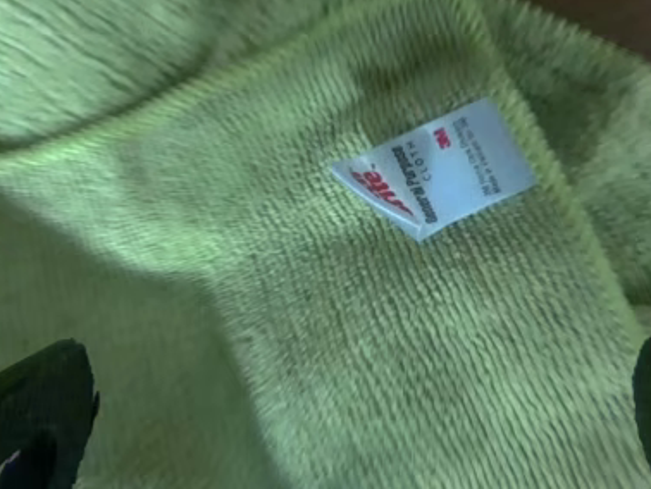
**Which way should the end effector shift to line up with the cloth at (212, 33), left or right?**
left

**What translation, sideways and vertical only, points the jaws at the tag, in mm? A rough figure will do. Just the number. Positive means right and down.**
(+19, -26)

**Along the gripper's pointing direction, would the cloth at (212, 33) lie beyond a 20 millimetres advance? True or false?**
True

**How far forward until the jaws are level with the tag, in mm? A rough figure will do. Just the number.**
30

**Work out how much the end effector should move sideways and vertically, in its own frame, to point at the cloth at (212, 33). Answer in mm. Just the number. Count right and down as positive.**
(-32, -49)

